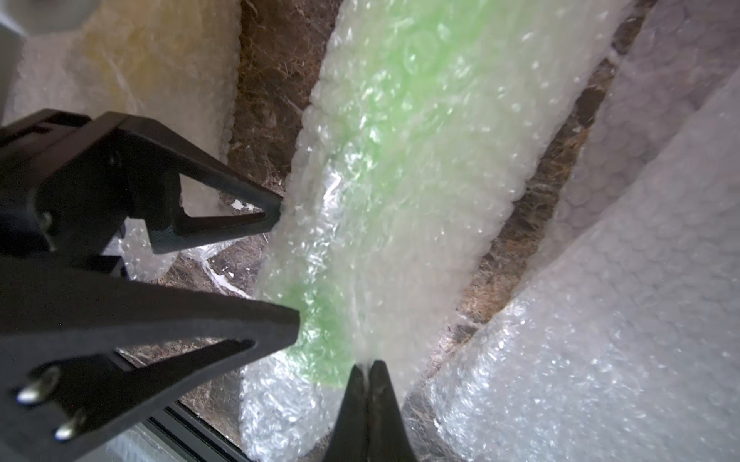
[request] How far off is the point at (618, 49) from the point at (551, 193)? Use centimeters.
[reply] The distance is about 7 cm.
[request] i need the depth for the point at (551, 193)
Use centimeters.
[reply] That's 14 cm.
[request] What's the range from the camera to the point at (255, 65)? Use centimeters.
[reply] I'd estimate 19 cm.
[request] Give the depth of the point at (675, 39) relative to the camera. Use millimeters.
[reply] Maybe 119 mm.
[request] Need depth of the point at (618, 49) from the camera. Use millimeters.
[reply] 126 mm or so.
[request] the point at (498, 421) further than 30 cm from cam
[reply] nope
